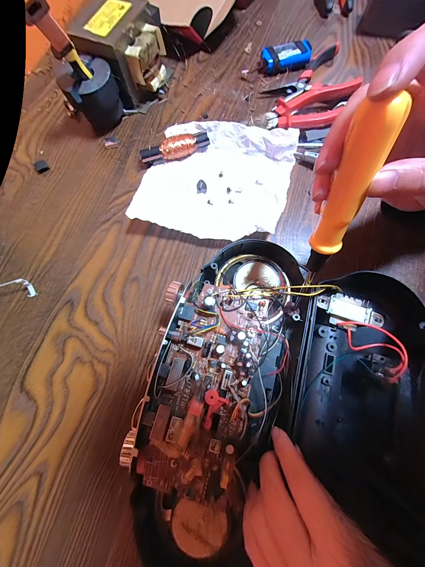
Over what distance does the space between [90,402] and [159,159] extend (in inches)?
11.87

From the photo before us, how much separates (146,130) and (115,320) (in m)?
0.273

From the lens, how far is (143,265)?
0.277 m

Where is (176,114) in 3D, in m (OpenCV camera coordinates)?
(-0.053, -0.249, 0.342)

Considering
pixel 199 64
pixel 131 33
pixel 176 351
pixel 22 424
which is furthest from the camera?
pixel 199 64

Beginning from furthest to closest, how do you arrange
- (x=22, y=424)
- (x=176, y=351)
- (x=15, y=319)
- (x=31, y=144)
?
1. (x=31, y=144)
2. (x=15, y=319)
3. (x=22, y=424)
4. (x=176, y=351)

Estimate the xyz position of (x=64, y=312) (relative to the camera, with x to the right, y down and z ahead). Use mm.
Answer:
(-167, 33, 262)

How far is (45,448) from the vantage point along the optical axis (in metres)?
0.221

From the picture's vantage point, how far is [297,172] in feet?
1.009

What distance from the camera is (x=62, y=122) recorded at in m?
0.342

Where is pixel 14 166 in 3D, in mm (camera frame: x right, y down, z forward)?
(-274, -162, 321)

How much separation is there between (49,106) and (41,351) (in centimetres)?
35.9

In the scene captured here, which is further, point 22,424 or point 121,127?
point 121,127

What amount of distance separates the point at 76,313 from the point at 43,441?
0.411 feet

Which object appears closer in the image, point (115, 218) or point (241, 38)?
point (115, 218)

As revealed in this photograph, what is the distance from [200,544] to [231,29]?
2.140 ft

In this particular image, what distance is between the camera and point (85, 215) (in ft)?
0.977

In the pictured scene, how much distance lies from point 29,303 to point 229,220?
9.90 inches

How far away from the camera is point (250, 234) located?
25.9 centimetres

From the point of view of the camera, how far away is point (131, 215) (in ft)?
0.861

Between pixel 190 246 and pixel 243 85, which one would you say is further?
pixel 243 85

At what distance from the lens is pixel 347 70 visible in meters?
0.356

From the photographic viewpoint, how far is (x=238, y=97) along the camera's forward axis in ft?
1.140
